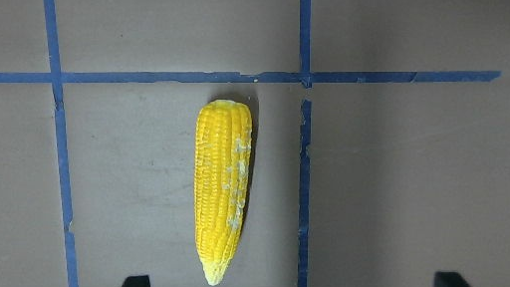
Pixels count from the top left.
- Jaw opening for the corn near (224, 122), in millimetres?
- 47 mm
